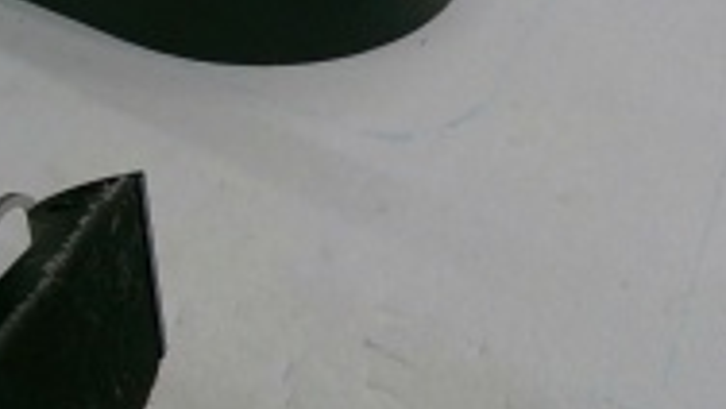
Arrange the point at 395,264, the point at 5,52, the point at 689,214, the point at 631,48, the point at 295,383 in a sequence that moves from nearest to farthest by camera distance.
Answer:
the point at 295,383
the point at 395,264
the point at 689,214
the point at 5,52
the point at 631,48

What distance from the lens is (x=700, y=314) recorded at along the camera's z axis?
201mm

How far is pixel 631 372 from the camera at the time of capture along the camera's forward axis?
0.19m

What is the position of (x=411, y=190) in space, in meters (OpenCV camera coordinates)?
(0.013, -0.003, 0.223)

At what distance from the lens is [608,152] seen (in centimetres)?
24.0

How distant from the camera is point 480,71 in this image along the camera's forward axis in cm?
26.3

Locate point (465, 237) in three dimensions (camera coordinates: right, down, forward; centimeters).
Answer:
(2.6, 0.9, 21.3)

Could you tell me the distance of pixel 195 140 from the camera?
0.23m

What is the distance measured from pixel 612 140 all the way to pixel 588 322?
69 mm

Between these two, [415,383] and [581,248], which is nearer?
[415,383]

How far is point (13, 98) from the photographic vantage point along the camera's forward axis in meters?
0.24

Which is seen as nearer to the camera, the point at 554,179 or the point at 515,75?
the point at 554,179

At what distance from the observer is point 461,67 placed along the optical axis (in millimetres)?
263

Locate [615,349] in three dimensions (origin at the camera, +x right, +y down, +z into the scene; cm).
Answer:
(5.9, 3.4, 19.1)

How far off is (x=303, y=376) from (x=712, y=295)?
0.10 meters

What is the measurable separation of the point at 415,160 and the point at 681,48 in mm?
112

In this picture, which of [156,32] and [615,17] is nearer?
[156,32]

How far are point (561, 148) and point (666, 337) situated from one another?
6.7 centimetres

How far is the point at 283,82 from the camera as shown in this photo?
0.824 feet

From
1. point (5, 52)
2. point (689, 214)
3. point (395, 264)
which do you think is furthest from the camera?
point (5, 52)

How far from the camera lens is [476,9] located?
287 mm

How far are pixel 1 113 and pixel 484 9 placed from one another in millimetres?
155

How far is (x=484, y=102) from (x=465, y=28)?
0.04 meters
